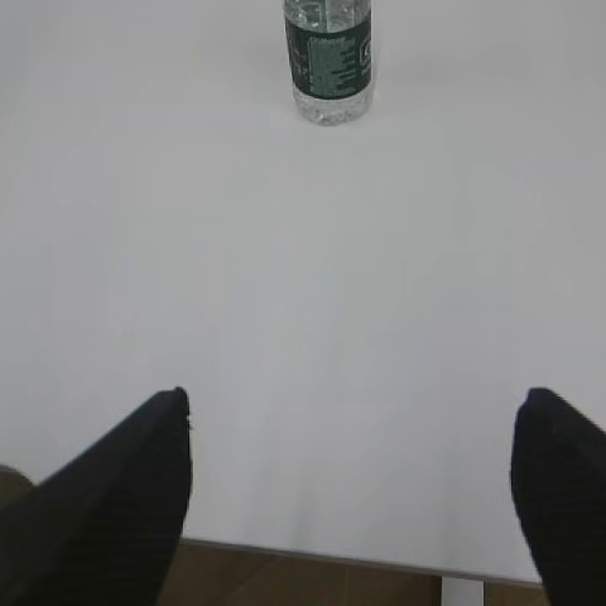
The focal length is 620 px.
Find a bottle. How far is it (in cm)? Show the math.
Position in the image: (327, 30)
Endpoints: (290, 62), (370, 61)
Apparent size = sqrt((370 - 290)^2 + (62 - 61)^2) = 80 px
True size ≈ 5.5 cm
Depth = focal length * true size / apparent size = 620 * 5.5 / 80 = 42.6 cm
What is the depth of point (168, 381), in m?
0.365
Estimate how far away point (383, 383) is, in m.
0.367
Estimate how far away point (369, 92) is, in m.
0.464
